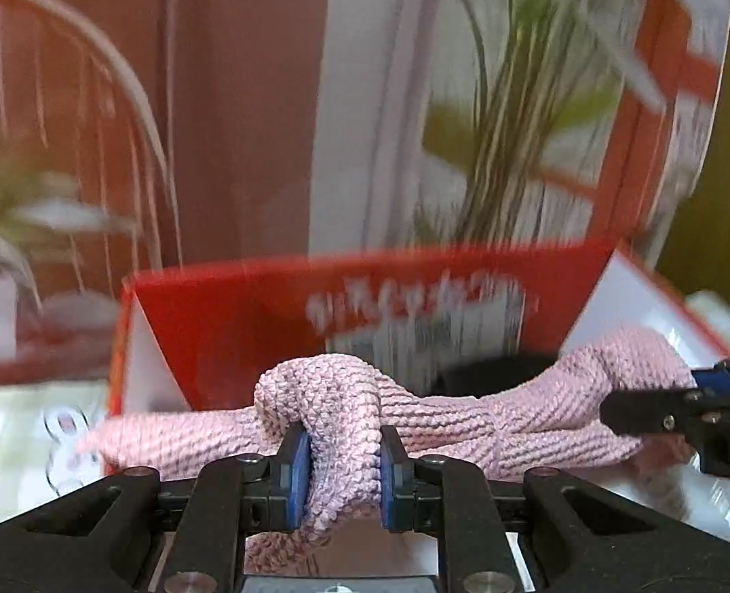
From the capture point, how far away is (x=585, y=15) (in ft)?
1.113

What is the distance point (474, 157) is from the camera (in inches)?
16.33

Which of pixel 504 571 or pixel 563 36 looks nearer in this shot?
pixel 504 571

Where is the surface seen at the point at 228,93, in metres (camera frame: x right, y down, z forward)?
(-0.092, -0.140, 0.320)

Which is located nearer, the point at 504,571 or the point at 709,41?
the point at 504,571

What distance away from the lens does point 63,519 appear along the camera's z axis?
6.8 centimetres

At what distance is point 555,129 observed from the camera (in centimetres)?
40.6

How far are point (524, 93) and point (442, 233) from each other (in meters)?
0.147

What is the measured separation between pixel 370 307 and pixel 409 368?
0.175 feet

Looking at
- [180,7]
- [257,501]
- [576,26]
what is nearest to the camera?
[257,501]

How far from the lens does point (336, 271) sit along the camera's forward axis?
258mm

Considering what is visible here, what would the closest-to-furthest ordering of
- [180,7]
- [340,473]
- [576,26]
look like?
[340,473], [180,7], [576,26]

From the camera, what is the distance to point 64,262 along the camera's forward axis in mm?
352

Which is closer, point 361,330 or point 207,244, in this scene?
point 361,330

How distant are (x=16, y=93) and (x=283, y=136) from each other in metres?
0.200

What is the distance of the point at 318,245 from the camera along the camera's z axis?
426 mm

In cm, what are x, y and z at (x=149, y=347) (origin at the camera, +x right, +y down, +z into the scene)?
(-10.4, 2.4, 23.0)

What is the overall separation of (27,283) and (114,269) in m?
0.079

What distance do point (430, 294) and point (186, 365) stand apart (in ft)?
0.456

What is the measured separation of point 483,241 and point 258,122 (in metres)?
0.238

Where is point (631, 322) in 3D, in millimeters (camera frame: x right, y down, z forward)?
(168, 15, 286)

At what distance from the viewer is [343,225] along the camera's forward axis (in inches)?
16.63

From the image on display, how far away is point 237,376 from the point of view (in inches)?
10.79
